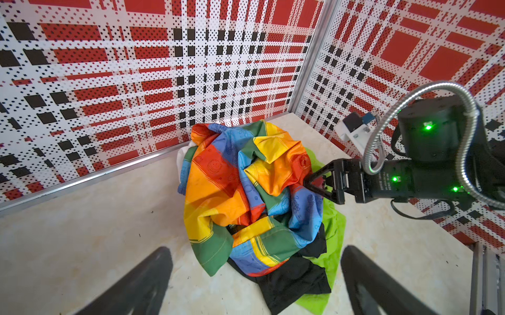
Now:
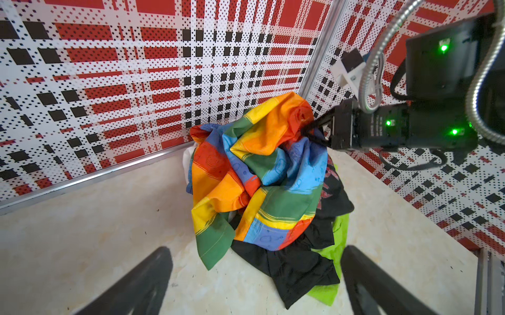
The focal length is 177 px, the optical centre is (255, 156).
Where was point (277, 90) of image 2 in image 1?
[273, 89]
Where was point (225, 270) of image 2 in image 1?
[221, 271]
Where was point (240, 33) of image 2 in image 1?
[232, 31]
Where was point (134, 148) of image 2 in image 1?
[127, 150]
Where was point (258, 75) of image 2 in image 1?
[252, 74]
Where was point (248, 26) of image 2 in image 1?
[240, 24]
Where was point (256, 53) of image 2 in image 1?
[250, 52]
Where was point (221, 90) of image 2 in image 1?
[215, 89]
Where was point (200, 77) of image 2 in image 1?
[193, 77]
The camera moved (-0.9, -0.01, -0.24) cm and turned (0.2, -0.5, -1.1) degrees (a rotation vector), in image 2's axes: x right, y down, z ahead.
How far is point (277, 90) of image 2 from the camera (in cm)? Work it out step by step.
Same point in image 1: (273, 89)
Lens distortion: small
Without the rotation = (273, 89) rotated by (-0.2, 0.5, 1.1) degrees = (276, 90)
Disparity in x = 276 - 277 = -1 px, too small to triangulate
Depth ≈ 70.4 cm
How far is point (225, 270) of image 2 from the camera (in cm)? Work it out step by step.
Same point in image 1: (221, 271)
Lens distortion: small, but non-square pixels can throw off triangulation
Depth ≈ 34.0 cm
